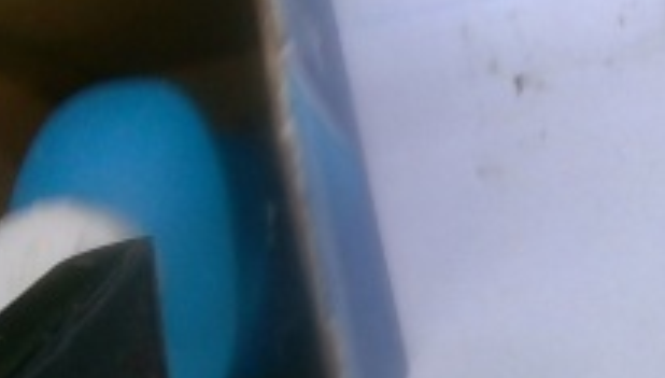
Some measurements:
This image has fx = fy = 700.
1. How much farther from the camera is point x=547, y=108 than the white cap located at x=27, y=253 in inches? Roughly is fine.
8 in.
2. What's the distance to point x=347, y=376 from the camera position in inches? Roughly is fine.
6 in.
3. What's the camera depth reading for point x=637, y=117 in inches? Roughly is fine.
12 in.
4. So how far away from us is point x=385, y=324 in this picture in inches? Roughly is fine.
11 in.
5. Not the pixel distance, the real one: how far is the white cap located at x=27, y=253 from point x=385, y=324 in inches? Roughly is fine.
7 in.
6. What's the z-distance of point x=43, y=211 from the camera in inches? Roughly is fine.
5 in.
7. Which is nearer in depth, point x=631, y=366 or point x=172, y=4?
Point x=172, y=4.
